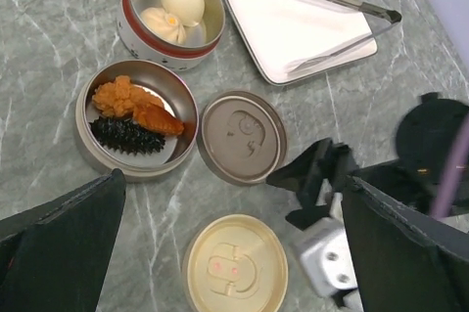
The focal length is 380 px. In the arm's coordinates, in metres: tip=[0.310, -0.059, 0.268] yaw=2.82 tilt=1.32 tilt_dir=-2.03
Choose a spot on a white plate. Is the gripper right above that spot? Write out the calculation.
White plate: at (284, 26)
Going straight down, the gripper lands at: (113, 249)
Offset right in the picture ≈ 0.189 m
Offset up in the picture ≈ 0.322 m
Picture right, in the arm's axes = (cos(yaw), sin(yaw)) = (cos(2.82), sin(2.82)) = (-0.949, 0.316)
Picture up, in the arm's axes = (-sin(yaw), cos(yaw)) = (-0.316, -0.949)
Move = offset right · picture right + offset up · picture up = 0.189 · (-0.949, 0.316) + 0.322 · (-0.316, -0.949) = (-0.281, -0.246) m
Target = tip + move = (0.310, -0.059) + (-0.281, -0.246) = (0.029, -0.305) m
Distance to move = √((-0.281)² + (-0.246)²) = 0.373 m
Lined up (within 0.02 m)? 0.373 ≥ 0.02, so no
